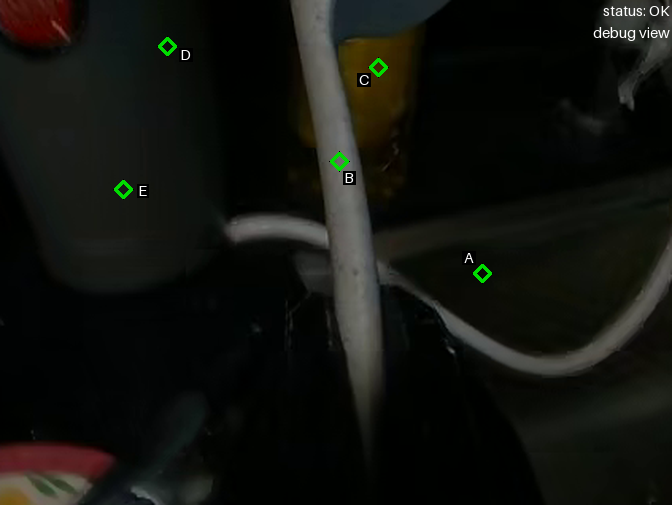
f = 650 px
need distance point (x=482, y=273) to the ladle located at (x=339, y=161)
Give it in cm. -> 34.9 centimetres
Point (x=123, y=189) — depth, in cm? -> 29.2 centimetres
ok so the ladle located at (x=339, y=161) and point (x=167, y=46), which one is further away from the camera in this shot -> Point (x=167, y=46)
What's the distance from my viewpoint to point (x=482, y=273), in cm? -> 42.6 centimetres
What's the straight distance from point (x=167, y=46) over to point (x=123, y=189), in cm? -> 6.9 centimetres
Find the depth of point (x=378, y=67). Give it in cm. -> 37.8 centimetres
